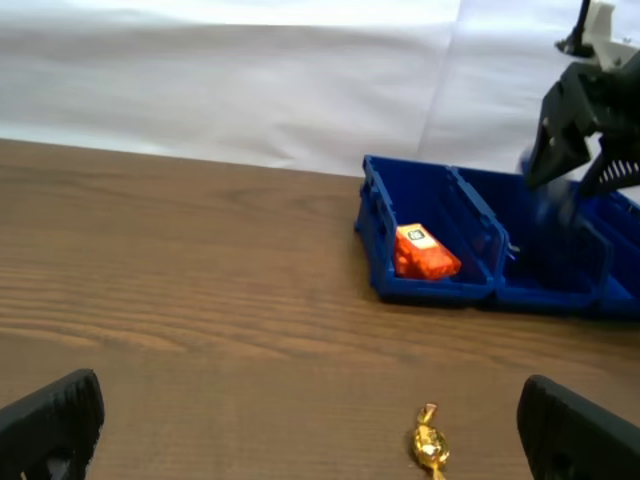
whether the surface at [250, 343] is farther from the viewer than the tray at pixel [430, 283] no
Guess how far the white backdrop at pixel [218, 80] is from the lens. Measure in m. roughly 0.546 m
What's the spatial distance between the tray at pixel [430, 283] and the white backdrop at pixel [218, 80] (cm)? roughly 37.0 cm
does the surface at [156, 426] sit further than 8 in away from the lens yes
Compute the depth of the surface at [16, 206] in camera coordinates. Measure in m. roughly 0.434 m
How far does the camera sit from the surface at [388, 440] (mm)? roughly 279 mm
